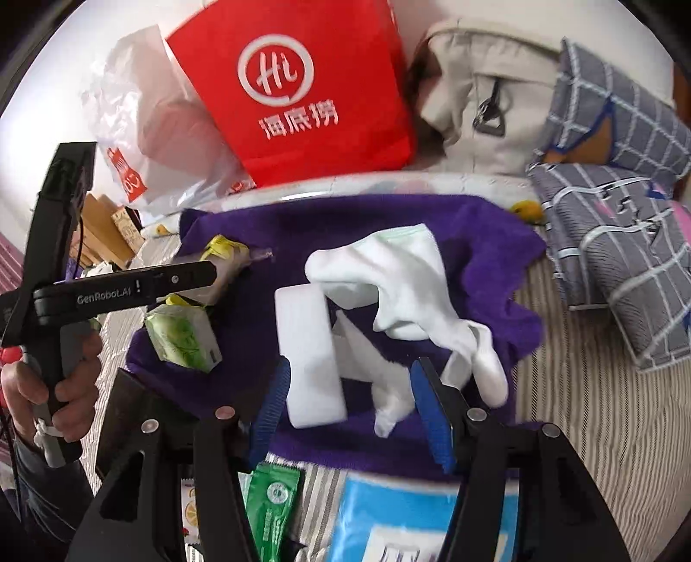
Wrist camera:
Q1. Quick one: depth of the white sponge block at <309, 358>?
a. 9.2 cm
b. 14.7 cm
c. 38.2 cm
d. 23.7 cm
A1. b.

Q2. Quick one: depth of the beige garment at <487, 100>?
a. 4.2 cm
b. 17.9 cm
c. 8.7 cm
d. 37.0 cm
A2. b.

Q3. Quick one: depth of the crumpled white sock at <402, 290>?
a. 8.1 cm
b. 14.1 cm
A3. b.

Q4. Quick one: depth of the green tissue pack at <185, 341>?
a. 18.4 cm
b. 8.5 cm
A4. a.

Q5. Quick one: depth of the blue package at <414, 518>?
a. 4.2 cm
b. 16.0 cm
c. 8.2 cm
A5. c.

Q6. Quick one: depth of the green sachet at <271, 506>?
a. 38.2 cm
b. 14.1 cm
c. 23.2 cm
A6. b.

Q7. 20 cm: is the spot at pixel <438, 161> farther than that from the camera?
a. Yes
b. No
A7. a.

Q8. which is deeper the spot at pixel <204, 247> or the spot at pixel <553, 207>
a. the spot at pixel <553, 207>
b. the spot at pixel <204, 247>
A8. b.

